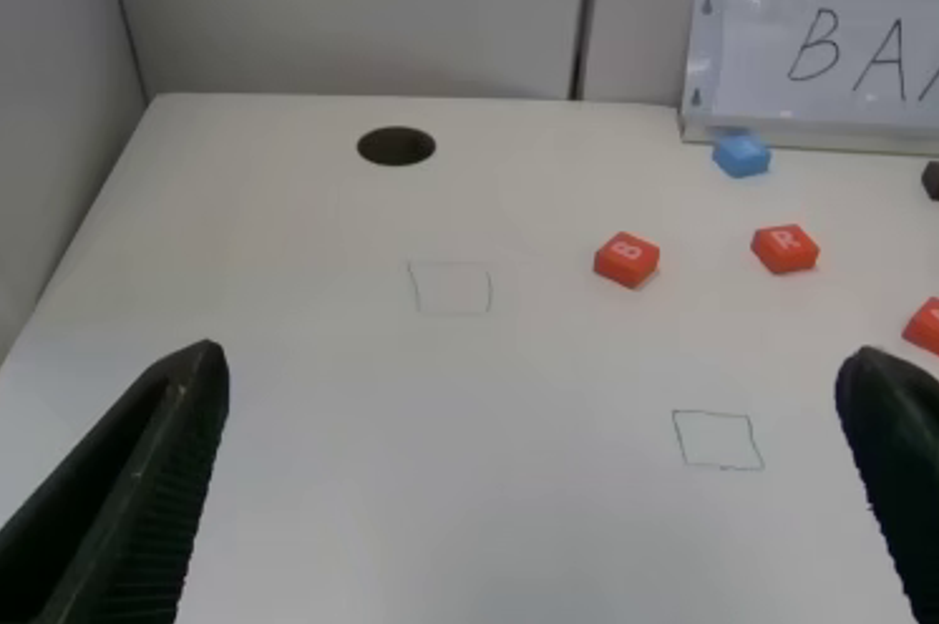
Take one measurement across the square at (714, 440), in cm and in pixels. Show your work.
Real span ≈ 3.9 cm
Opposite edges: (678, 440), (753, 440)
Span in the image = 753 − 678 = 75 px
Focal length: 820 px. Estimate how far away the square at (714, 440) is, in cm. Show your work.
Distance from the camera = focal length × real span / span in the image = 820 × 3.9 / 75 = 42.6 cm
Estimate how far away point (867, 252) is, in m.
0.535
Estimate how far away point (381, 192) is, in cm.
56.8
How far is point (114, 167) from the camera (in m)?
0.583
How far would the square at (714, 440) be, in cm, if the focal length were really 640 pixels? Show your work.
Distance from the camera = focal length × real span / span in the image = 640 × 3.9 / 75 = 33.3 cm
